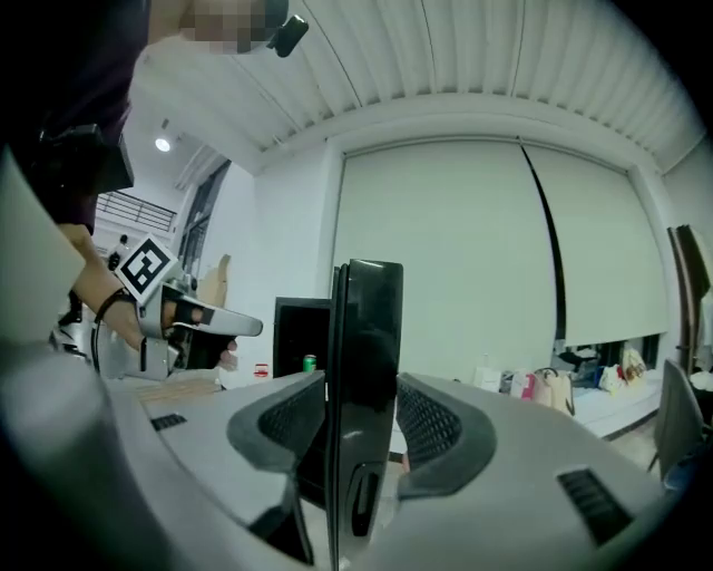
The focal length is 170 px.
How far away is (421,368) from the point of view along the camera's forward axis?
1.004m

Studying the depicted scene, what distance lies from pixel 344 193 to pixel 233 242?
1328 millimetres

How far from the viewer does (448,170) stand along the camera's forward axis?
1.113m

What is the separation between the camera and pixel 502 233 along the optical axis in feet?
3.091

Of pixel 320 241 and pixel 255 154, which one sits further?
pixel 255 154

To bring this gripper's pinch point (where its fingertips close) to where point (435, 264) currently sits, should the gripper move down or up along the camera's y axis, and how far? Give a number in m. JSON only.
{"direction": "up", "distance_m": 0.211}

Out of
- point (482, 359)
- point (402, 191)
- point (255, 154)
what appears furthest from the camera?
point (255, 154)

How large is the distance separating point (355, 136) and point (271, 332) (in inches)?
74.48

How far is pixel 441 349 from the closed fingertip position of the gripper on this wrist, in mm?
1084

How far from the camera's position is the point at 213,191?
2526 millimetres

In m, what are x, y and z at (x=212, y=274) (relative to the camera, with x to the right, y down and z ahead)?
(-1.677, -0.153, 1.562)

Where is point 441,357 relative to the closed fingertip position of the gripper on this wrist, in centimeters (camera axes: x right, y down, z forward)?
(53.7, 39.2, 87.0)

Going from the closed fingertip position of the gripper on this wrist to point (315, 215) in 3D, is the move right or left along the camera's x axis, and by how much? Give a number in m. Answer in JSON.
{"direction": "left", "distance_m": 0.324}

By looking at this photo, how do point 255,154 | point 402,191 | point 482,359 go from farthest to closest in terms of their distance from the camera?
point 255,154 > point 402,191 > point 482,359

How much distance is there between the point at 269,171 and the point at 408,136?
1508mm

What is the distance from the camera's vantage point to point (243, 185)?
1698 millimetres

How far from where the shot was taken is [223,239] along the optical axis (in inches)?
66.03

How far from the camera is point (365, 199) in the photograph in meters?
1.295

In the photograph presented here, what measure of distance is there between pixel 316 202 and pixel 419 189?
0.814 meters

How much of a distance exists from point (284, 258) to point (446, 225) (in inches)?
48.89

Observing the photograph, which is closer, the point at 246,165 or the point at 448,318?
the point at 448,318

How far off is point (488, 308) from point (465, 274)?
0.267m

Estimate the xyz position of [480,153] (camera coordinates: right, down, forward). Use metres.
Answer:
(1.050, -1.167, 1.031)

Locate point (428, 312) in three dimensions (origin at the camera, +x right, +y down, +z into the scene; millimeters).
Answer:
(451, 160, 1047)

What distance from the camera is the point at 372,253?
47.77 inches

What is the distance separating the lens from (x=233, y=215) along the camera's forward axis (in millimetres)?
1666

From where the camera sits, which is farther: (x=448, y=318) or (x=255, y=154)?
(x=255, y=154)
